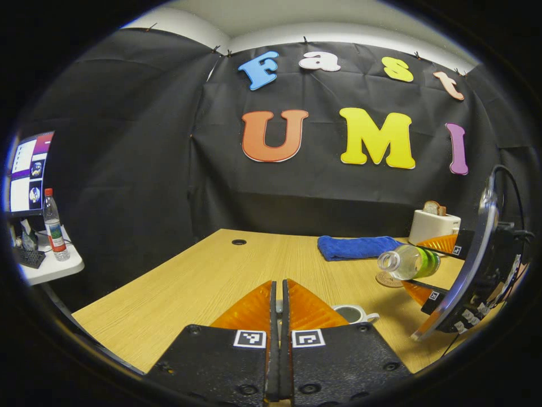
**Question:** Compare the depth of the point at column 329, row 215 and the white toaster @ column 433, row 226. Which is farther?
Options: the white toaster @ column 433, row 226 | the point at column 329, row 215
**Answer:** the point at column 329, row 215

**Question:** From where this photo was taken, how far away is the blue towel @ column 357, row 247?
Options: 0.535 metres | 0.311 metres
**Answer:** 0.535 metres

**Question:** How far off is the point at column 168, row 163 from whoever took this picture?
Options: 1.183 metres | 0.461 metres | 0.287 metres | 0.738 metres
**Answer:** 0.738 metres

**Question:** Estimate the camera's range to the point at column 300, row 211.
Options: 1.553 metres | 2.246 metres | 0.742 metres | 1.074 metres
**Answer:** 0.742 metres

**Question:** Give me the range from the camera to the point at column 282, row 210.
Options: 1.380 metres | 0.764 metres | 0.422 metres
**Answer:** 0.764 metres

**Question:** Give the range difference of the point at column 425, row 233 relative to the point at column 308, row 280.
Options: 0.011 metres | 0.022 metres | 0.082 metres | 0.042 metres
**Answer:** 0.082 metres

**Question:** Depth estimate for the point at column 180, row 226, please.
Options: 0.122 metres | 0.813 metres | 0.432 metres | 0.230 metres
**Answer:** 0.813 metres

**Question:** Please compute the straight-line distance between the blue towel @ column 357, row 247 and the white toaster @ column 433, row 226.
Options: 0.599 metres | 0.302 metres
**Answer:** 0.302 metres

